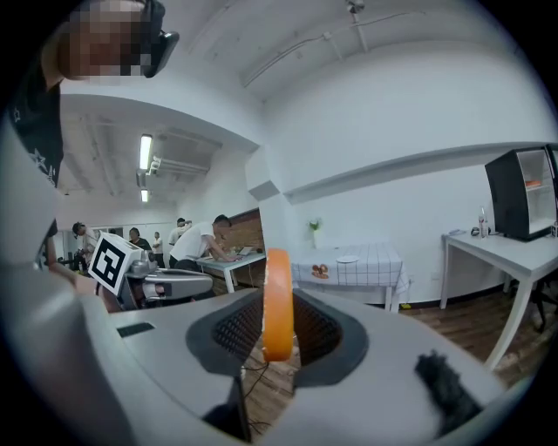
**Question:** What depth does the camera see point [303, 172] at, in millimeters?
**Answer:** 1395 millimeters

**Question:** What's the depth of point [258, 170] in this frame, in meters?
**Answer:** 1.562 meters

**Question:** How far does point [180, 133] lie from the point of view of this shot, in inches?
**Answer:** 71.5 inches

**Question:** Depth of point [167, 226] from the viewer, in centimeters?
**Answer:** 465.0 centimeters

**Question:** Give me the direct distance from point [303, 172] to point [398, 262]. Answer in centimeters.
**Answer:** 119.8 centimeters

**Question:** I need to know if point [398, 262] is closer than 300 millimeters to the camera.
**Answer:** nope

